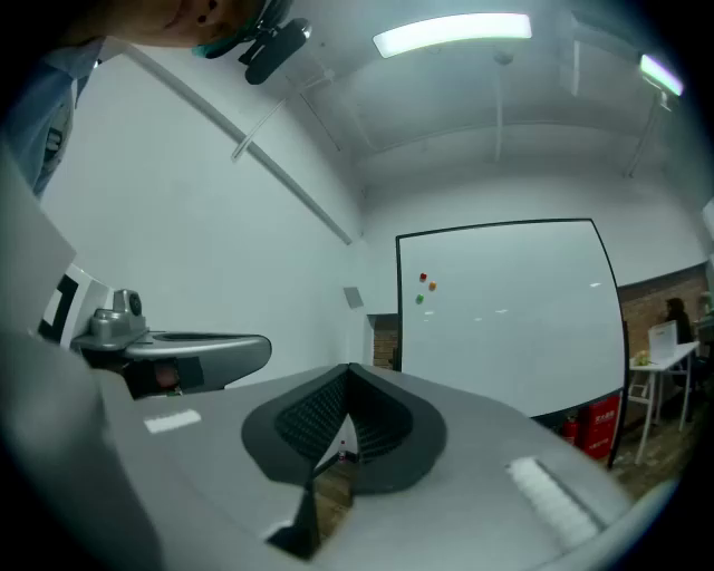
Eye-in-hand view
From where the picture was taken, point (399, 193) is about 184.0 centimetres away.
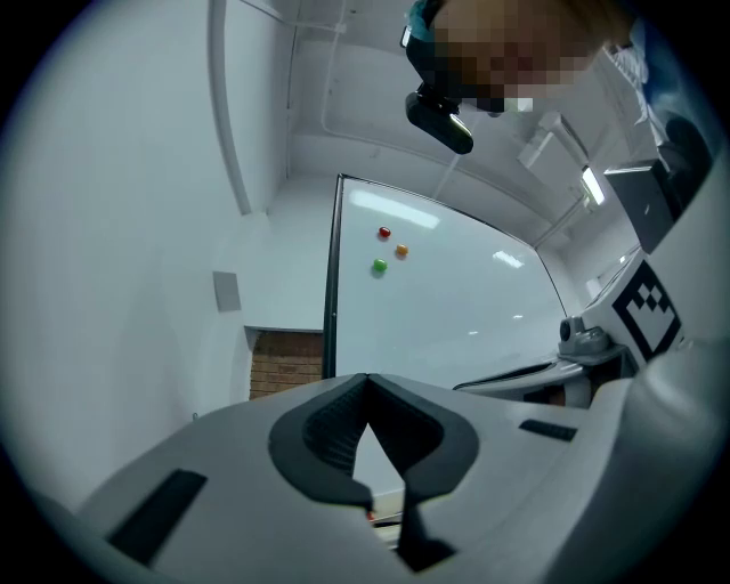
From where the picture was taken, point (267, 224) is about 108.8 centimetres away.
